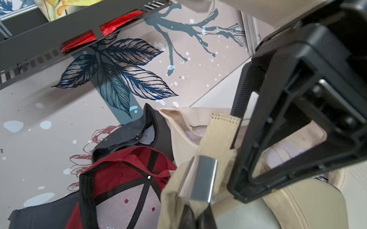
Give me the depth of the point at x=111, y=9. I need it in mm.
354 millimetres.
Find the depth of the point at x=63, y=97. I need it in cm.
51 centimetres.
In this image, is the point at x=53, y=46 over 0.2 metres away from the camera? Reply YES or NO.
YES.
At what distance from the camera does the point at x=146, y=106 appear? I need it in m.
0.57 metres.
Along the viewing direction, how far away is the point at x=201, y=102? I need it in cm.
67 centimetres.
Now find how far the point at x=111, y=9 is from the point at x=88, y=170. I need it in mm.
293 millimetres.
